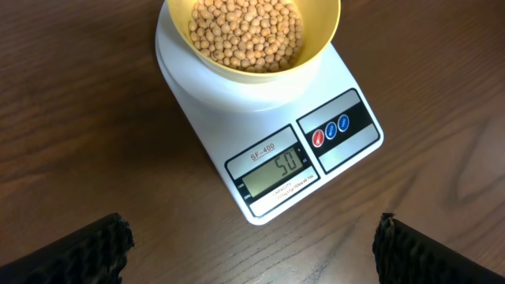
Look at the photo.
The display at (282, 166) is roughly 1.8 cm across.
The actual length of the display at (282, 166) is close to 5.1 cm.
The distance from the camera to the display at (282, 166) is 22.0 cm.
